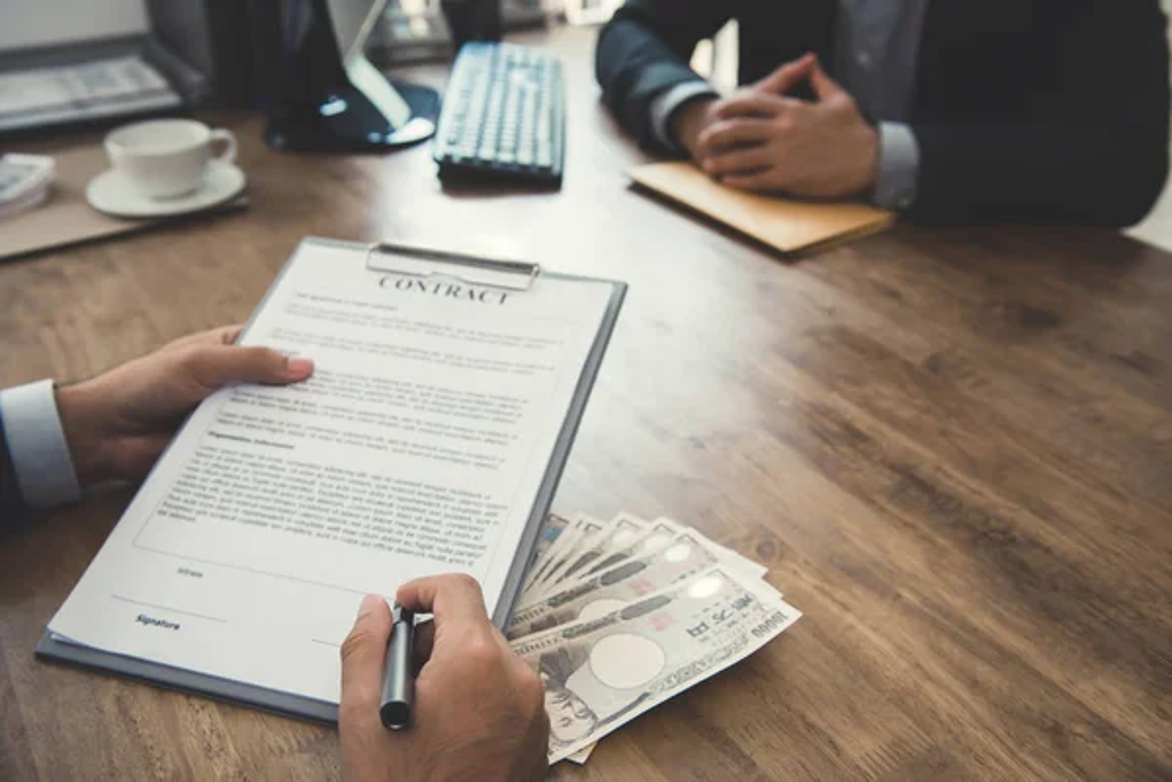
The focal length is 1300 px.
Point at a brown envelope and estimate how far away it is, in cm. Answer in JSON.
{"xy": [762, 210], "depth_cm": 120.3}
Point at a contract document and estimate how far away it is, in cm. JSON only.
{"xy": [342, 474], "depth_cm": 81.0}
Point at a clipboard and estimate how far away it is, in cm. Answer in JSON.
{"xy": [528, 536], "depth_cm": 77.2}
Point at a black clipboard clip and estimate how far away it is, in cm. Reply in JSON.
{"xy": [467, 262], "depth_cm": 92.4}
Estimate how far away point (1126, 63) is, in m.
1.23
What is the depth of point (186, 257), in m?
1.12
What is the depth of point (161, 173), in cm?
115.6
